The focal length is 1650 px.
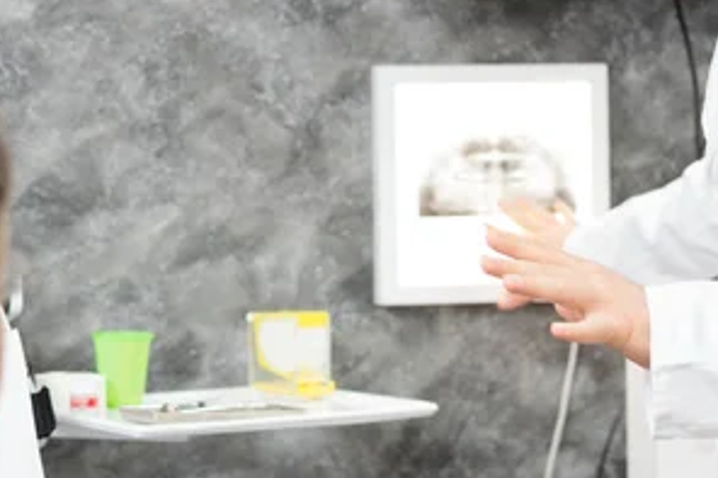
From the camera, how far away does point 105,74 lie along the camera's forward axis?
267 cm

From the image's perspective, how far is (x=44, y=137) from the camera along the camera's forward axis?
2.66 meters

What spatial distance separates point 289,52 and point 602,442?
874 mm

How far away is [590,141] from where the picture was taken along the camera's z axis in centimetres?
284

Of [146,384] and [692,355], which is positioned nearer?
[692,355]

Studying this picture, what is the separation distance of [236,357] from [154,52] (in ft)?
1.71

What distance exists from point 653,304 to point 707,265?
61 cm

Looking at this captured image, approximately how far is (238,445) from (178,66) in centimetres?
63

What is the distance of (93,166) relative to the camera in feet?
8.78

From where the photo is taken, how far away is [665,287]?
1.70 metres

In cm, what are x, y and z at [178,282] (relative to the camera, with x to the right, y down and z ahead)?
(-30, 7, 271)

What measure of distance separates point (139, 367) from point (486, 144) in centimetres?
71

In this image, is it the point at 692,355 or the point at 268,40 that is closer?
the point at 692,355

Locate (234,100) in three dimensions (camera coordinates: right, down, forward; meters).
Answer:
(-0.21, -0.23, 2.71)

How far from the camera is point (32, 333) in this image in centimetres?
267

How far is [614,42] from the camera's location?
2868mm

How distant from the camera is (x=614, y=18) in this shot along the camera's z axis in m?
2.87

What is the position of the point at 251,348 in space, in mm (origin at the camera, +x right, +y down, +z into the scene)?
(-174, 175, 2675)

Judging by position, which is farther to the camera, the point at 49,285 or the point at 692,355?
the point at 49,285

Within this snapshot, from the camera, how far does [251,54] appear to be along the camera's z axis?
2.71 m

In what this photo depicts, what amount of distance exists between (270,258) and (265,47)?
1.15 feet
